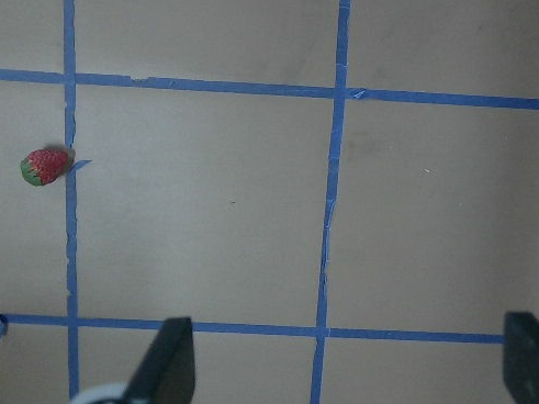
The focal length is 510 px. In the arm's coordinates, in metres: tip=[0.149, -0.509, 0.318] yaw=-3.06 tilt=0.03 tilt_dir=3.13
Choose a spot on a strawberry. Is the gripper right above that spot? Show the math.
Strawberry: at (43, 166)
Going straight down, the gripper lands at: (311, 168)
Offset right in the image ≈ -0.235 m
Offset up in the image ≈ 0.012 m
Image right, in the arm's axes = (cos(yaw), sin(yaw)) = (cos(-3.06), sin(-3.06)) = (-0.997, -0.082)
Image up, in the arm's axes = (-sin(yaw), cos(yaw)) = (0.082, -0.997)
Move = offset right × image right + offset up × image up = -0.235 × (-0.997, -0.082) + 0.012 × (0.082, -0.997) = (0.235, 0.007) m
New position = tip + move = (0.149, -0.509) + (0.235, 0.007) = (0.384, -0.502) m
Distance to move = √(0.235² + 0.007²) = 0.235 m
Lined up (within 0.02 m)? 0.235 ≥ 0.02, so no
